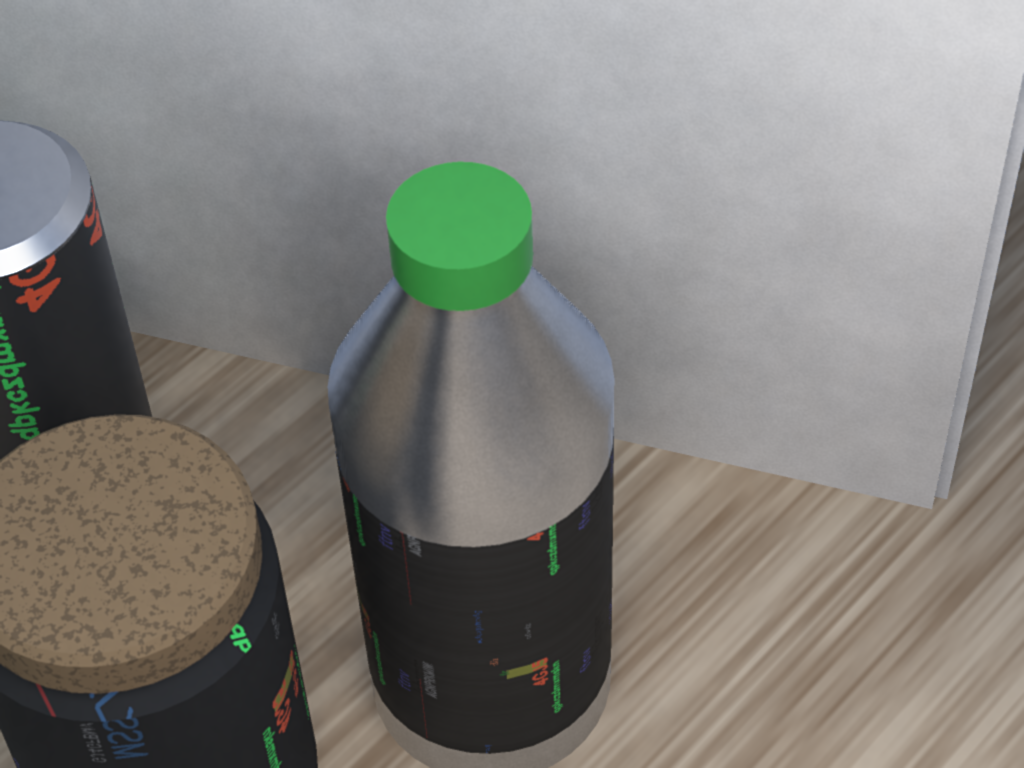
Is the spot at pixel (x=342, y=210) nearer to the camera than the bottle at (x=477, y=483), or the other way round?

the bottle at (x=477, y=483)

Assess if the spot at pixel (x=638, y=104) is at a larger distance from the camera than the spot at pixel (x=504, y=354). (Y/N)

Y

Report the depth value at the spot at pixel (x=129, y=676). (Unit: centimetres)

47.2 cm

